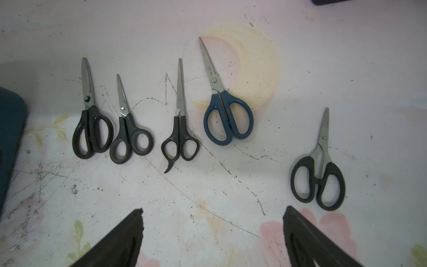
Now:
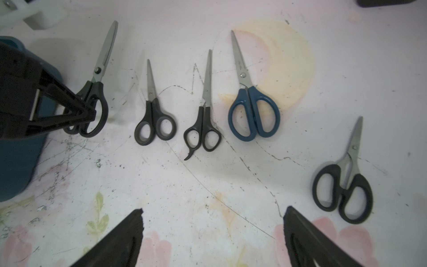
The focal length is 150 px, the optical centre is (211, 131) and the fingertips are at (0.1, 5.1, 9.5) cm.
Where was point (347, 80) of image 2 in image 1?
[311, 75]
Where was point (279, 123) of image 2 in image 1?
[253, 124]
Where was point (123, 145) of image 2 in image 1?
[99, 167]
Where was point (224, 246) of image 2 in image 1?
[213, 254]
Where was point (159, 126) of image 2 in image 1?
[135, 141]
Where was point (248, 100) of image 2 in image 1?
[221, 105]
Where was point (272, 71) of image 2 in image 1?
[242, 73]
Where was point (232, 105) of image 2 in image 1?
[207, 111]
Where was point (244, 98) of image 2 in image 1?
[218, 103]
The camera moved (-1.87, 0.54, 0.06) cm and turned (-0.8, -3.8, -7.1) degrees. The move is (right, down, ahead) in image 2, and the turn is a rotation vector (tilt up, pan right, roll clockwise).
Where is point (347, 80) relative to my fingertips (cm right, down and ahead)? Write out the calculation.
Same point in image 1: (311, 75)
Lens distortion: small
With the camera's turn undone = (311, 75) rotated by (0.8, 3.8, 7.1) degrees = (333, 84)
Parallax in x = 333 - 347 = -14 px
Pixels from centre = 333 - 211 = 122 px
Depth = (focal length · move right - pixels from centre · move ahead) / parallax = (150 · (-1.87) - 122 · 0.06) / (-14) = (-280.5 - 7.32) / (-14) = -287.82 / (-14) = 20.6 cm
Right of the camera ≈ 18.7 cm
Down from the camera ≈ -6.5 cm
Offset = (right, down, depth) - fingertips = (18.7, -6.5, 20.6) - (0.1, 5.1, 9.5) = (18.6, -11.6, 11.1) cm
Between the fingers? no
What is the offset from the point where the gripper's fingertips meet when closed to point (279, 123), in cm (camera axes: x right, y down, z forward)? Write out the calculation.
Same point in image 1: (253, 124)
Lens distortion: small
With the camera's turn undone = (253, 124) rotated by (0.8, 3.8, 7.1) degrees = (265, 128)
Parallax in x = 265 - 279 = -14 px
Pixels from centre = 265 - 211 = 54 px
Depth = (focal length · move right - pixels from centre · move ahead) / parallax = (150 · (-1.87) - 54 · 0.06) / (-14) = (-280.5 - 3.24) / (-14) = -283.74 / (-14) = 20.3 cm
Right of the camera = (x - centre x) · depth / focal length = (279 - 211) · 20.3 / 150 = 9.2 cm
Down from the camera = (y - centre y) · depth / focal length = (123 - 131) · 20.3 / 150 = -1.1 cm
Offset = (right, down, depth) - fingertips = (9.2, -1.1, 20.3) - (0.1, 5.1, 9.5) = (9.1, -6.2, 10.8) cm
Between the fingers? no
